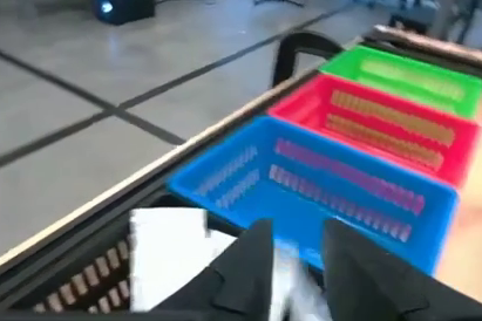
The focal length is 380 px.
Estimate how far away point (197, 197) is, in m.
0.22
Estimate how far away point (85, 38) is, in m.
2.87
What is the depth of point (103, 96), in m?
2.18
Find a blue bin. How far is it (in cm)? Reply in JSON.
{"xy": [280, 175], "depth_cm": 31.4}
